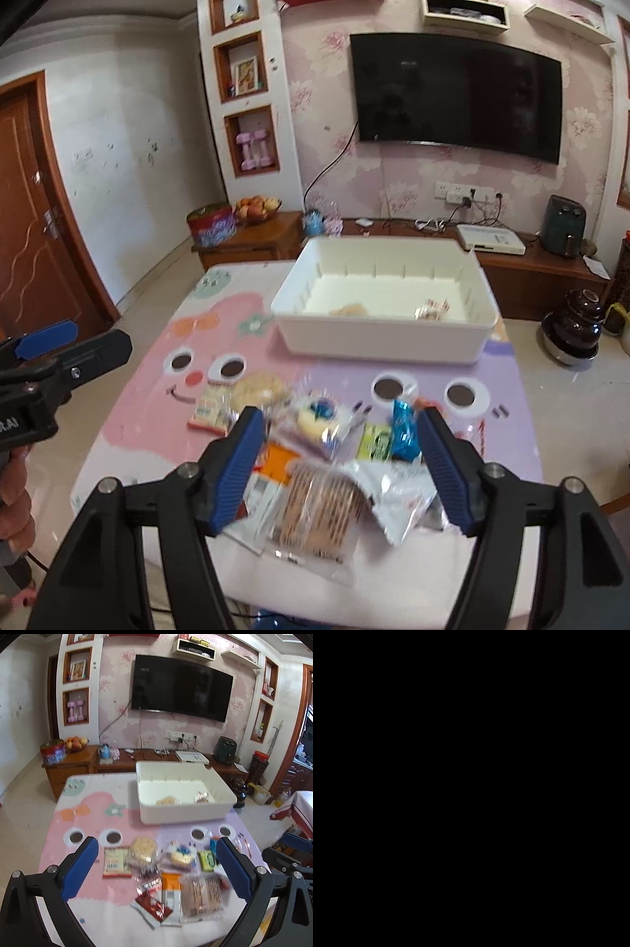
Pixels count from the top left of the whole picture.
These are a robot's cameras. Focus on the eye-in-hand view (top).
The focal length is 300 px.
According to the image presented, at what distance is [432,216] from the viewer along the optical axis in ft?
5.021

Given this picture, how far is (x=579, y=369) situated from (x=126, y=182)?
3.268m

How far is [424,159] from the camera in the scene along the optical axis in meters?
1.340

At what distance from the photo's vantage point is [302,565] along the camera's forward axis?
0.217m

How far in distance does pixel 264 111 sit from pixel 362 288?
1332 mm

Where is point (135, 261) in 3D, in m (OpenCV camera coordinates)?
(-1.522, -0.469, 2.149)

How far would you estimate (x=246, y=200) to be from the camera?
147.6 cm

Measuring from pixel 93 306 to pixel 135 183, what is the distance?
104.5cm

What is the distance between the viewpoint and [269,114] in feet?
4.234

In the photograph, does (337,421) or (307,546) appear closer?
(307,546)

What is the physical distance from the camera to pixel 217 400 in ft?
1.303

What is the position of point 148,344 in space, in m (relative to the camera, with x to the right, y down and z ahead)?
(-1.066, 0.171, 1.666)

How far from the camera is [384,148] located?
136.2 cm

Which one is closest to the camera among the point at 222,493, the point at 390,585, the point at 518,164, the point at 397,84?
the point at 222,493

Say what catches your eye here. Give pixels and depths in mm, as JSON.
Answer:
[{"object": "green packet", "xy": [374, 441], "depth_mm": 311}, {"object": "white bin", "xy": [377, 347], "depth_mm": 404}, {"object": "dark pot", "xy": [571, 330], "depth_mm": 987}, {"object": "blue packet", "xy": [404, 431], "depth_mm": 295}, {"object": "round rice cracker", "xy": [258, 387], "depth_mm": 372}]

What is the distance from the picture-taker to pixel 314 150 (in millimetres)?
1470

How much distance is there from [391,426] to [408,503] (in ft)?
0.373

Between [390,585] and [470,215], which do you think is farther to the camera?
[470,215]
